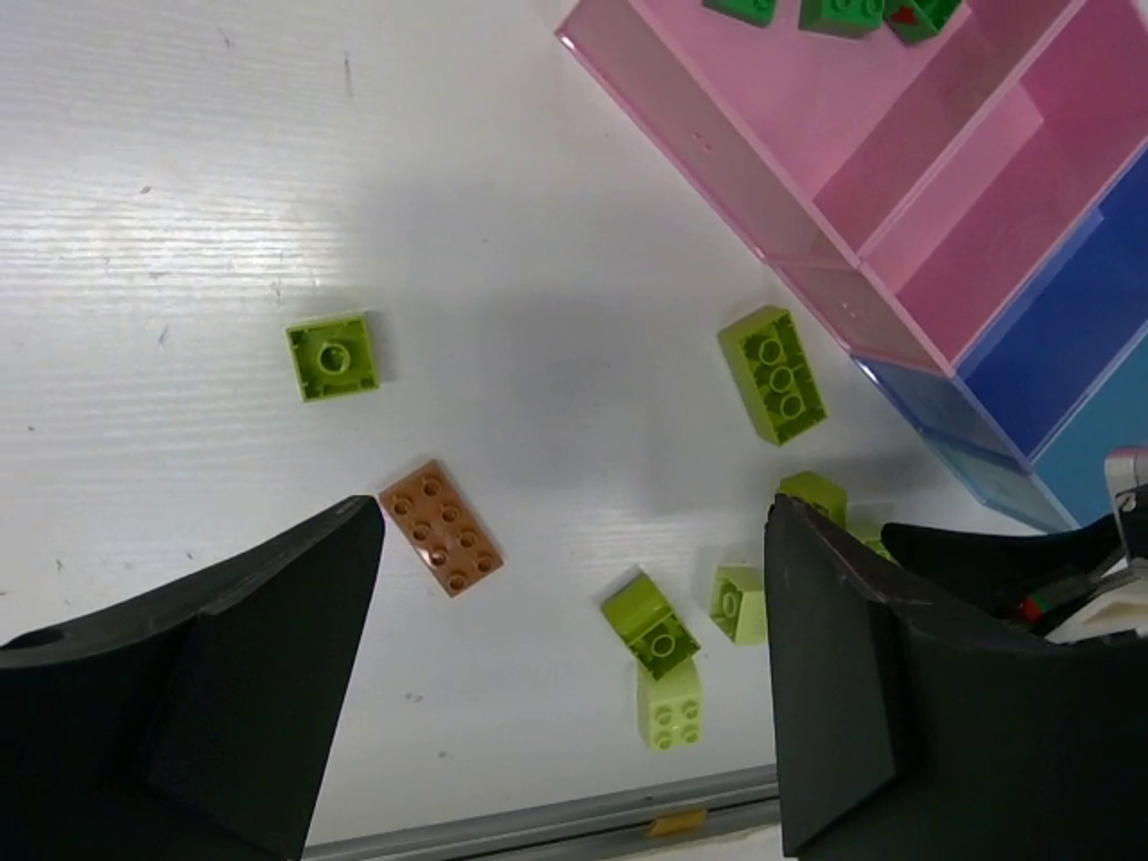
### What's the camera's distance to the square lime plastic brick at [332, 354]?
299 millimeters

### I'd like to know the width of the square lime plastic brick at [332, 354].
33 millimeters

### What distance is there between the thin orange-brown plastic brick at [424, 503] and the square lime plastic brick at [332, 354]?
81 millimeters

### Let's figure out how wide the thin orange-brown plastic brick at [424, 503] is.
31 millimeters

